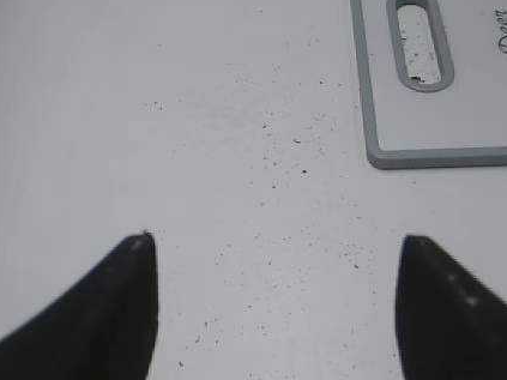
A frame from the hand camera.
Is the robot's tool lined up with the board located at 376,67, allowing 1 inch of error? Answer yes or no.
no
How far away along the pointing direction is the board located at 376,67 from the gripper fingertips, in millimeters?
about 322 millimeters
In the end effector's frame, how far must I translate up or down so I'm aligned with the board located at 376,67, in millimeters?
42 millimeters down
